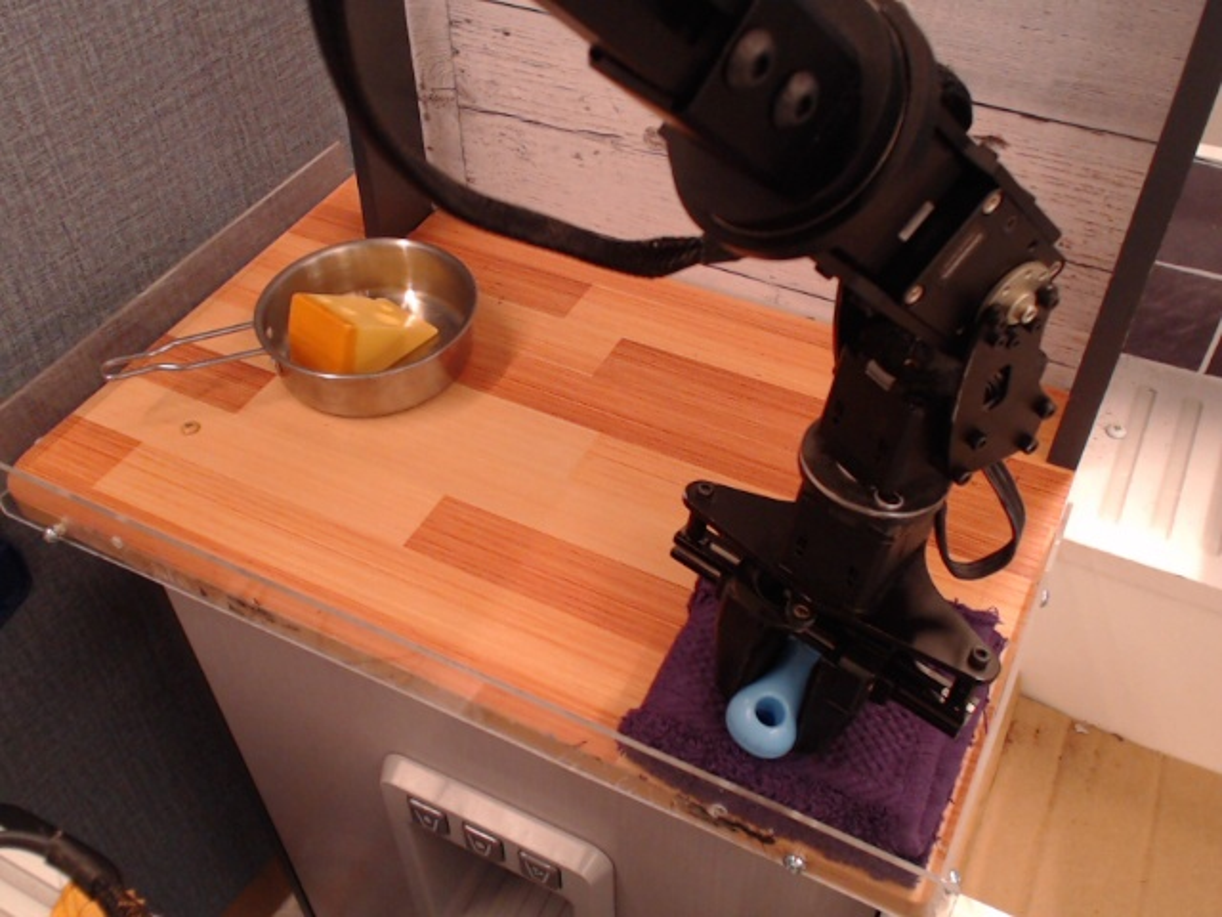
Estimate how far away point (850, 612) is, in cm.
32.2
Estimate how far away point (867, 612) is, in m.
0.325
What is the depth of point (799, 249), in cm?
20.0
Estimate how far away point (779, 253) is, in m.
0.204
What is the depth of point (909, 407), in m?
0.273
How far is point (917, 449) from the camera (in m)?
0.282
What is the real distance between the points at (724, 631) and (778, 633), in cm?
2.3
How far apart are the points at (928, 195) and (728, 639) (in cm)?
17.3
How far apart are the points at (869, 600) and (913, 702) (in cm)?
3.5
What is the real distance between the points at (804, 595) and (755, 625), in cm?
2.5
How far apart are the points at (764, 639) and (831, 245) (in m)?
0.187
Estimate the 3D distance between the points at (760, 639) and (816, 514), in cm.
6.0
